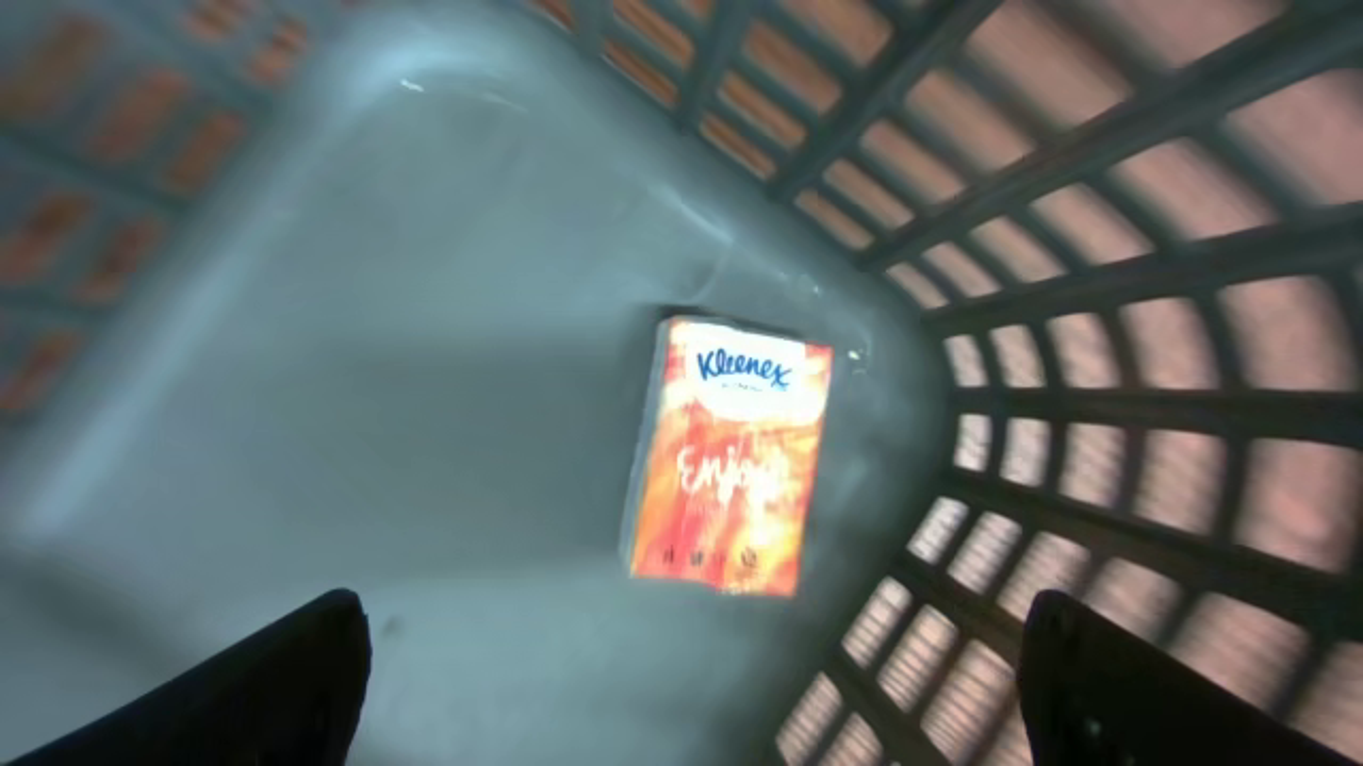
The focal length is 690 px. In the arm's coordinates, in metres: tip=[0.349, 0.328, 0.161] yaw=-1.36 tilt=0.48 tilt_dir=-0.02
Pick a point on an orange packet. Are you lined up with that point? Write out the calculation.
Orange packet: pixel (727, 460)
Going straight down, the gripper lands at: (637, 506)
Offset right in the image ≈ 0.026 m
Offset up in the image ≈ 0.013 m
Image right, in the arm's axes = (cos(yaw), sin(yaw)) = (cos(-1.36), sin(-1.36)) = (0.209, -0.978)
Image up, in the arm's axes = (-sin(yaw), cos(yaw)) = (0.978, 0.209)
Move = offset right * image right + offset up * image up = 0.026 * (0.209, -0.978) + 0.013 * (0.978, 0.209) = (0.018, -0.023) m
Target = tip + move = (0.349, 0.328) + (0.018, -0.023) = (0.367, 0.305) m
Length of the move = sqrt(0.018^2 + (-0.023)^2) = 0.029 m
Lined up (within 0.02 m)? 0.029 >= 0.02, so no
